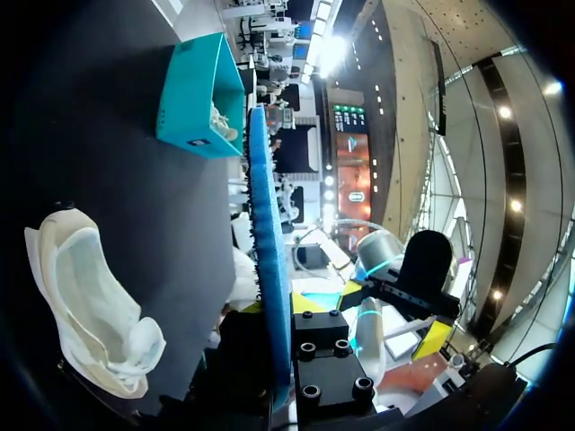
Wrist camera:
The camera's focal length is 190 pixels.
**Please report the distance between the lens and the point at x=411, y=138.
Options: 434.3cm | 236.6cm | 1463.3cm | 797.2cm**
434.3cm

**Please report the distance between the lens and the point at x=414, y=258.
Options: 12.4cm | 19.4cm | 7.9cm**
19.4cm

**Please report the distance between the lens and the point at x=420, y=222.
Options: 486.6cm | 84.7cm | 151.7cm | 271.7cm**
486.6cm

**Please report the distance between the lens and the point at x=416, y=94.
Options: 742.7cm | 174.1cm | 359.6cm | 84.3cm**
359.6cm

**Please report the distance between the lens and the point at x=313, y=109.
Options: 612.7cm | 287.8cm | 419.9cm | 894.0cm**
612.7cm

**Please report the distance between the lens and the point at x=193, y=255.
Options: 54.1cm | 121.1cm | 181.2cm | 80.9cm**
54.1cm

